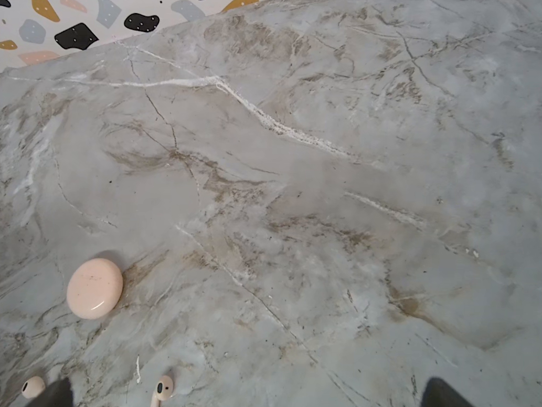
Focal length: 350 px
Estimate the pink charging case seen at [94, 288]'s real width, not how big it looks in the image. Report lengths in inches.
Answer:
1.9 inches
